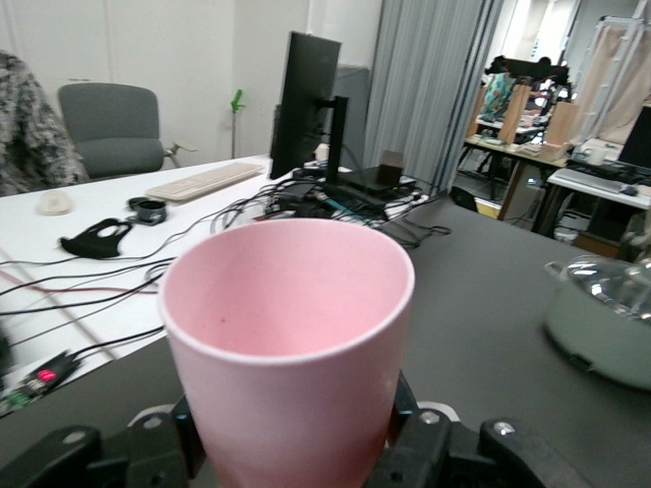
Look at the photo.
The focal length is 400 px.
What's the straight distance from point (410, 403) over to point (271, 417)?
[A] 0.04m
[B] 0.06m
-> B
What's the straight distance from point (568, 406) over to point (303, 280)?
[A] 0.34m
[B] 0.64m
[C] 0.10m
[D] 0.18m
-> B
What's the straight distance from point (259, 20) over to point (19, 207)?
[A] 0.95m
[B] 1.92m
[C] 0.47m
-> B
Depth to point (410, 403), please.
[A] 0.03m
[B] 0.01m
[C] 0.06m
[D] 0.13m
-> D
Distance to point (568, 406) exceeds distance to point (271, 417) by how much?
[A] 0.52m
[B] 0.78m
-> A
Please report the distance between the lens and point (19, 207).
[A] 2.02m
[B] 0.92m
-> B
